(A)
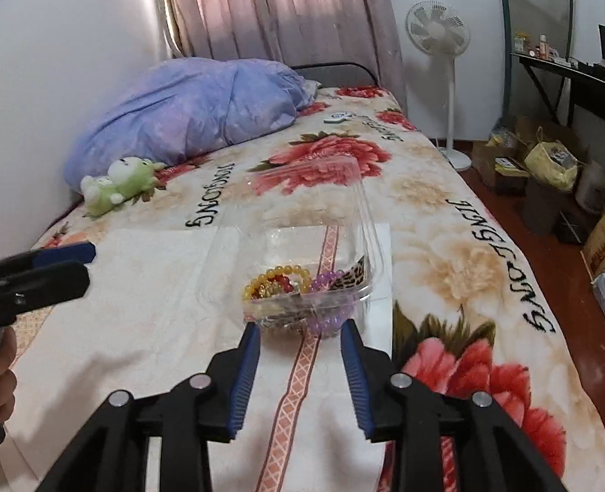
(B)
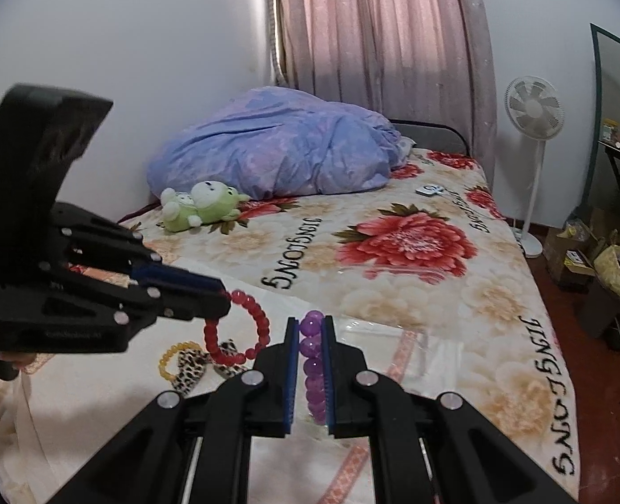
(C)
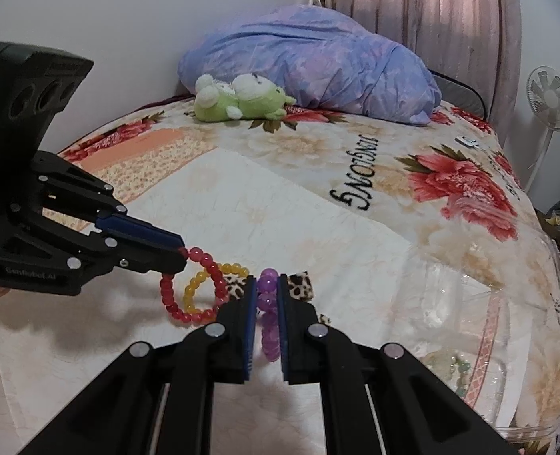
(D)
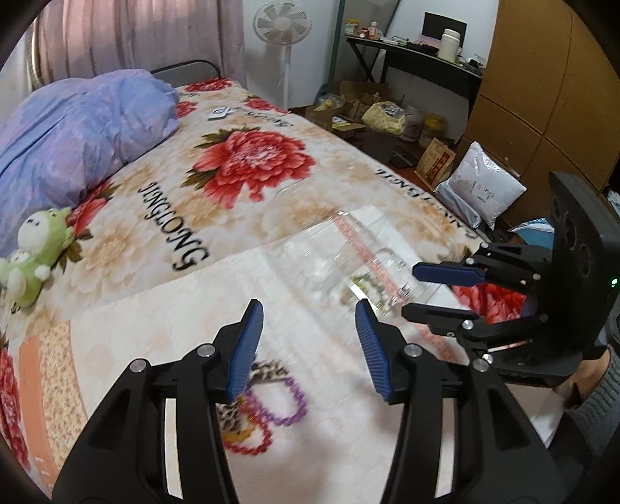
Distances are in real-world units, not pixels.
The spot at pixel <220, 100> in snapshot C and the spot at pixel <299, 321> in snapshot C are 0.509 m apart.
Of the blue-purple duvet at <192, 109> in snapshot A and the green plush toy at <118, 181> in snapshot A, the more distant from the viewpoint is the blue-purple duvet.
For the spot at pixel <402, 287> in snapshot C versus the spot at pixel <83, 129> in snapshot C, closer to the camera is the spot at pixel <402, 287> in snapshot C.
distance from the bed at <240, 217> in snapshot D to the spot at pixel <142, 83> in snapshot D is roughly 0.567 m
